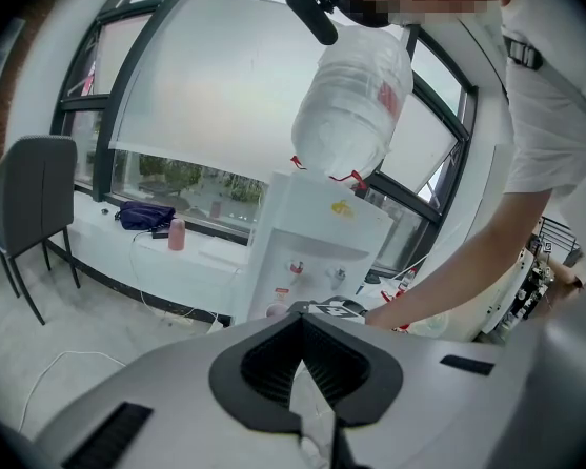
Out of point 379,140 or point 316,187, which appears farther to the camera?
point 379,140

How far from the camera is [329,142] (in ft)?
1.002

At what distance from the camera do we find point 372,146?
305 mm

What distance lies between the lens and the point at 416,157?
1.000 meters

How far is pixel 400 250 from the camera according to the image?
1.361m

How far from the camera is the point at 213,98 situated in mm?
685

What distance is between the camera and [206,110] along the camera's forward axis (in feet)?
2.322

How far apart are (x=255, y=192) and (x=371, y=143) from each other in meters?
0.768

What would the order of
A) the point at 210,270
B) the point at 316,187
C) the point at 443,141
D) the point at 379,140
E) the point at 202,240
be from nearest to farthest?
the point at 316,187 < the point at 379,140 < the point at 210,270 < the point at 202,240 < the point at 443,141

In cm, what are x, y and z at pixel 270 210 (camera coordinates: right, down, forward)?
(-3.8, -4.1, 27.3)

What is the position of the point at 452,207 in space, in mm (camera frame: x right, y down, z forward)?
(1386, -238, 996)

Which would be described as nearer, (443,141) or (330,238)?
(330,238)

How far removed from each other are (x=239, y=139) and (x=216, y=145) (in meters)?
0.137

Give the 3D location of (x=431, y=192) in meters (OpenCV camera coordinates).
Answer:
(1.305, -0.399, 1.166)

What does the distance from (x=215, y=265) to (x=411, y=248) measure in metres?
1.610

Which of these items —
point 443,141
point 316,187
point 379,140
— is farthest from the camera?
point 443,141

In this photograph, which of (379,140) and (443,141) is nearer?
(379,140)

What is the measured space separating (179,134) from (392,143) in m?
1.410

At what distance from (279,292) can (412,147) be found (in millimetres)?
1404

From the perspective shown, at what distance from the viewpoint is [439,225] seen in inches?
42.20

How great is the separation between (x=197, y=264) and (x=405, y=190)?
132.2 cm

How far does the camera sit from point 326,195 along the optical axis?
0.904 feet

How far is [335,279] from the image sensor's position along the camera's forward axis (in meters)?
0.360
